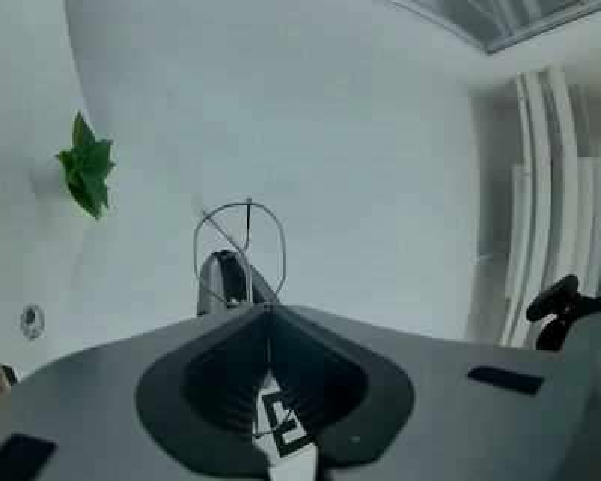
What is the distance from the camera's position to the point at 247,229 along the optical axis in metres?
0.679

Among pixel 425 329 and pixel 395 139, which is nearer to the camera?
pixel 395 139

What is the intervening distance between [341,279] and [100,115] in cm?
95.5

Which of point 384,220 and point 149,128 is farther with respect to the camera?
point 384,220

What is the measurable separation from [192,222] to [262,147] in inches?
12.43

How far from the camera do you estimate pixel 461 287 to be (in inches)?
49.90

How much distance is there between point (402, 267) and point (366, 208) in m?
0.340

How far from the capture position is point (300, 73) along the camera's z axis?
0.641 meters

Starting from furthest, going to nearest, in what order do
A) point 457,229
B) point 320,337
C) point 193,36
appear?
point 457,229, point 193,36, point 320,337

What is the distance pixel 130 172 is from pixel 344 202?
69.8 cm

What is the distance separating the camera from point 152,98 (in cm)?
48.5

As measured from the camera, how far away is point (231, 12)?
0.435 meters

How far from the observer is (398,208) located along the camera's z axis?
92.4cm

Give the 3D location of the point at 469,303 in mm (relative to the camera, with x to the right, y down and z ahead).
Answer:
(1106, 456, 1364)

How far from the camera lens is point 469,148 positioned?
113.5 centimetres

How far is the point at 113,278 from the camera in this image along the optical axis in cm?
53.8

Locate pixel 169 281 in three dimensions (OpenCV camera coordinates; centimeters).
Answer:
(-37.5, 13.1, 60.9)

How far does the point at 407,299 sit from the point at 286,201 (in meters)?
0.748

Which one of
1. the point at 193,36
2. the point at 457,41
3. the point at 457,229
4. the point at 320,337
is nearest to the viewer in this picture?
the point at 320,337

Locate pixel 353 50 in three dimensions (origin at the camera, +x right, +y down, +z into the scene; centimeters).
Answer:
(22.2, -70.7, 67.3)

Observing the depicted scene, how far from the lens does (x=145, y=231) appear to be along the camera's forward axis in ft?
1.833

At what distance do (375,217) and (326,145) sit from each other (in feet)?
1.129

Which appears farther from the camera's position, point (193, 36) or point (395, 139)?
point (395, 139)
